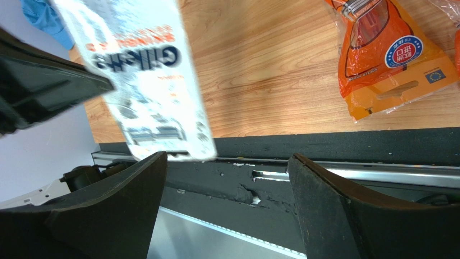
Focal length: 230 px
Input: Is the card at pixel (146, 81) on the gripper's line, within 50 mm? Write 1 for yes and 0 for no.
Output: 0
Input: If the hand keeps moving straight where it points, how far until the fingertips are level with the black rail at pixel (334, 146)? Use a full sentence.
Output: In the gripper's forward direction, the gap from the tips to the black rail at pixel (334, 146) measures 61 mm.
Input: Report the distance the card at pixel (146, 81) lies ahead of the fingertips along the gripper's heading. Use a full sentence.
Output: Along the tool axis, the card at pixel (146, 81) sits beyond the tool tip by 89 mm.
Input: hmm, the black rail at pixel (334, 146)... left of my hand or right? Use a full sentence.
Output: To line up with the black rail at pixel (334, 146), the gripper must shift right.
